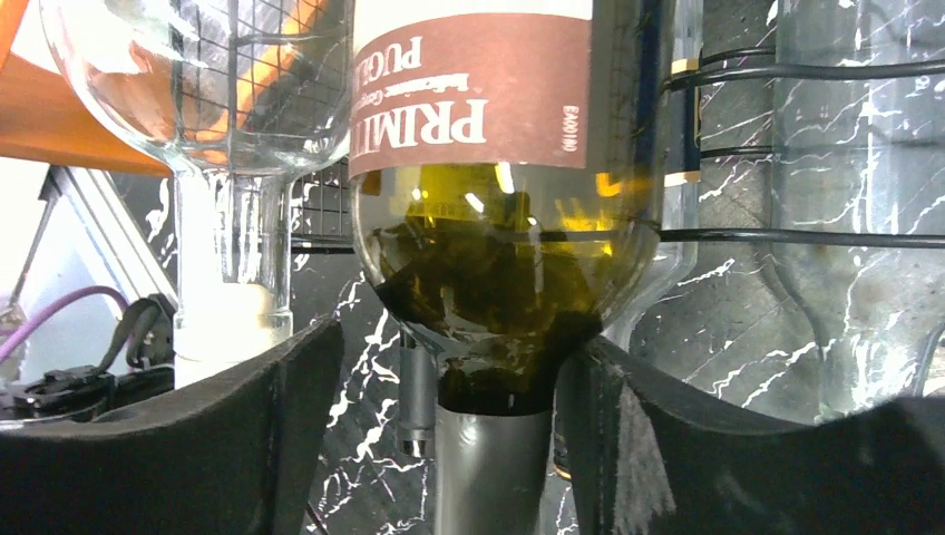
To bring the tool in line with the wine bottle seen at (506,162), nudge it right.
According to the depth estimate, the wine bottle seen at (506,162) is 9 cm from the camera.
